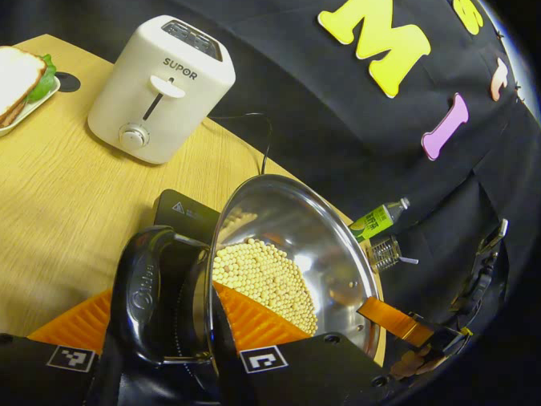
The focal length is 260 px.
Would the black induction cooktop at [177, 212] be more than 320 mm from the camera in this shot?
No

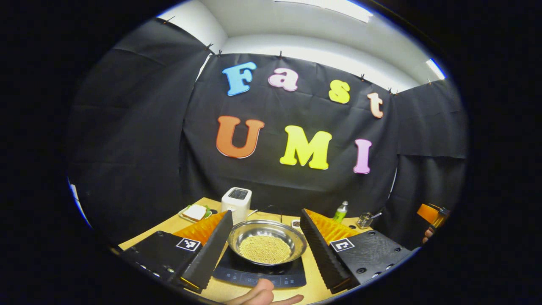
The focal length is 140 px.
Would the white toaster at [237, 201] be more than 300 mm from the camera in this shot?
Yes

